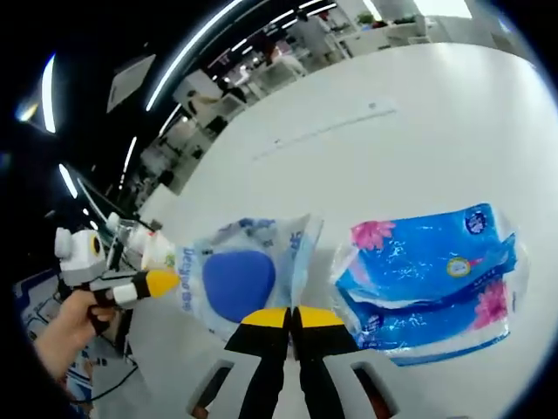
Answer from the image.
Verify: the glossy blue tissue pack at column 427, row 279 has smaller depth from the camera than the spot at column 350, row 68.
Yes
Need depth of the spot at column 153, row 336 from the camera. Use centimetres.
25.2 centimetres
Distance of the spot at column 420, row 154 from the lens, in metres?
0.153 metres
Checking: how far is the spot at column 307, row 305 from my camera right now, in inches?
5.7 inches
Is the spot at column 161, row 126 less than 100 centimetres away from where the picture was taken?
No
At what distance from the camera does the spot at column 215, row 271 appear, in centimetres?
19.0 centimetres
